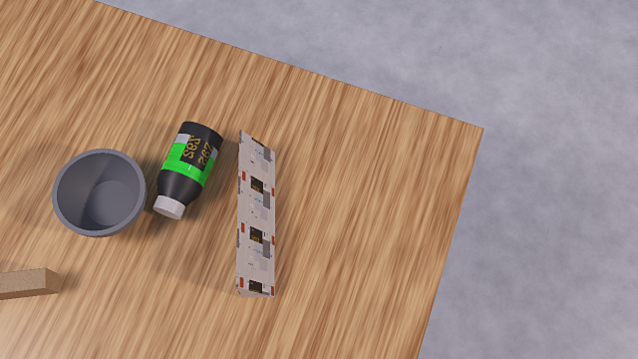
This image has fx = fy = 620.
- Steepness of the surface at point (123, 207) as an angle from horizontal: 0 degrees
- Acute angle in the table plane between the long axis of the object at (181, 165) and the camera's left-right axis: 71 degrees
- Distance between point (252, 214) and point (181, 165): 8.8 cm
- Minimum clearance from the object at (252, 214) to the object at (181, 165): 2.3 cm
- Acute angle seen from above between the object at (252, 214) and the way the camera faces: 6 degrees
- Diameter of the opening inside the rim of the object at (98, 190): 8.1 cm
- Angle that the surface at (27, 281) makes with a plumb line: 90 degrees
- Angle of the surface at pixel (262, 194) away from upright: 27 degrees
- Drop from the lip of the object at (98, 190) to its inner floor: 4.0 cm
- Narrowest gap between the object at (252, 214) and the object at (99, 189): 9.4 cm
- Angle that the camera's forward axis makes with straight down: 19 degrees
